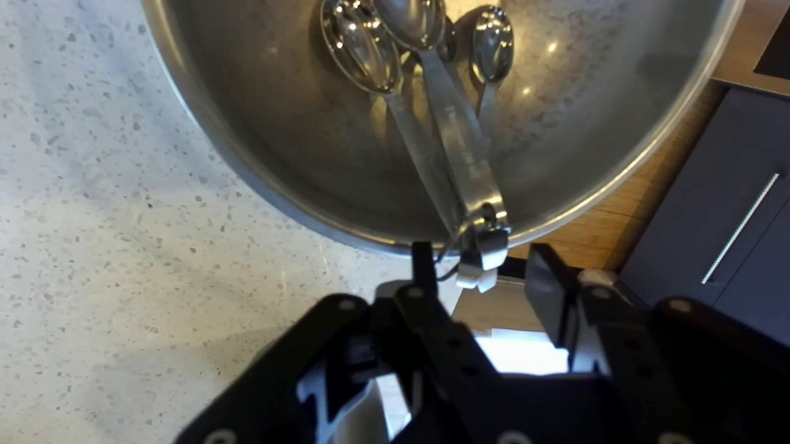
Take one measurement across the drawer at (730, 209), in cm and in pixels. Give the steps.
Real size: about 29.6 cm
Endpoints: (677, 178), (764, 230)
Apparent size = sqrt((764 - 677)^2 + (230 - 178)^2) = 101 px
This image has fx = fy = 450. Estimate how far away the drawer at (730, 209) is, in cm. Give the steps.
Depth = focal length * real size / apparent size = 450 * 29.6 / 101 = 131.9 cm
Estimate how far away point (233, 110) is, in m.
0.15
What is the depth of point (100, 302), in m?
0.23
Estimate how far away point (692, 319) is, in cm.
11.3
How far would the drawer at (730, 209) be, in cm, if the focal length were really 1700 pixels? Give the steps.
Depth = focal length * real size / apparent size = 1700 * 29.6 / 101 = 498.2 cm
